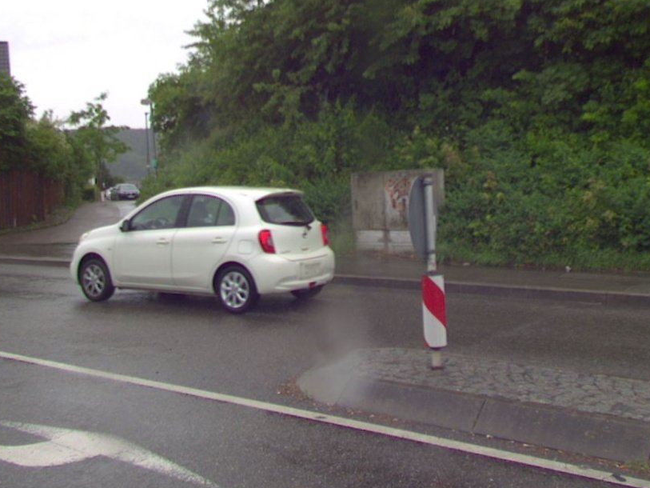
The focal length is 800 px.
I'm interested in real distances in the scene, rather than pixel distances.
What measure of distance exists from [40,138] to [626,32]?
58.2ft

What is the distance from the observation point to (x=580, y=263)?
1296 centimetres

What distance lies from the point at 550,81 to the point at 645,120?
1927mm

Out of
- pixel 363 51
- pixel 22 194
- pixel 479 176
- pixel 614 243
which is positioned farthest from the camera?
pixel 22 194

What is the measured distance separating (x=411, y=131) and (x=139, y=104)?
13.8 meters

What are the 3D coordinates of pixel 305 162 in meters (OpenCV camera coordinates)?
(-0.45, -1.82, 18.12)

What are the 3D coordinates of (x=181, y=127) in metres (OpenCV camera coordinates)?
(-5.69, -4.48, 31.30)

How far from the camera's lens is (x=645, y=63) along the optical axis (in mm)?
15346

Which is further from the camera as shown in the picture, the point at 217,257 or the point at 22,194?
the point at 22,194

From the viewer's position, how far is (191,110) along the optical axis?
1221 inches

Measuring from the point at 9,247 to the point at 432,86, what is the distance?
37.9 ft

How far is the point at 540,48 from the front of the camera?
16022 millimetres

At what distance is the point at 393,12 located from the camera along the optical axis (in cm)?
1650

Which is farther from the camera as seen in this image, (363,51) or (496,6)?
(363,51)

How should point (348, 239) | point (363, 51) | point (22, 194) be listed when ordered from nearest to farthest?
point (348, 239) < point (363, 51) < point (22, 194)

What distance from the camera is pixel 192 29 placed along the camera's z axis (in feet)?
83.0

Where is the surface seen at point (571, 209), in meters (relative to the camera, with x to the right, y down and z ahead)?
(4.13, -0.58, 13.45)

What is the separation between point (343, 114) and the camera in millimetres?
17535

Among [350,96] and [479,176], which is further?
[350,96]

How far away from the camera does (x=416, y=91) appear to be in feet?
57.7

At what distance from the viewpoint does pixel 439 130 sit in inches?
664

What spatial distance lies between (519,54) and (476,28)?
127 cm

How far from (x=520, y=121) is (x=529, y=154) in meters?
0.93
